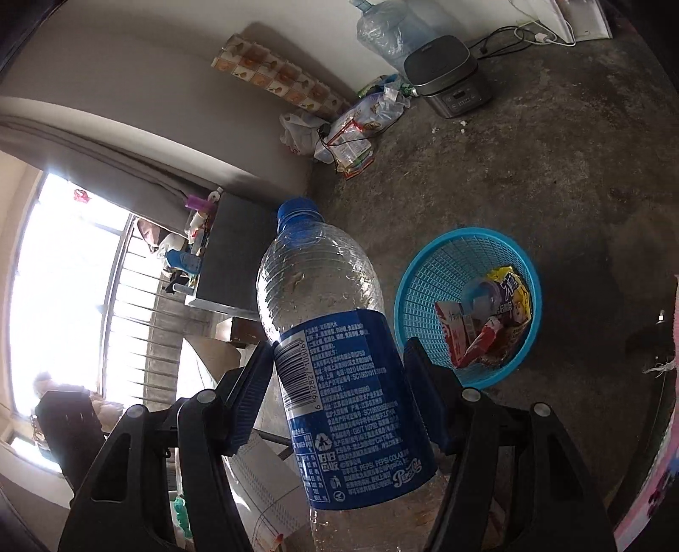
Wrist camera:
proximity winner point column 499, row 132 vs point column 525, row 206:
point column 525, row 206
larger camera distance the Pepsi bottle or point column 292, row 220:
point column 292, row 220
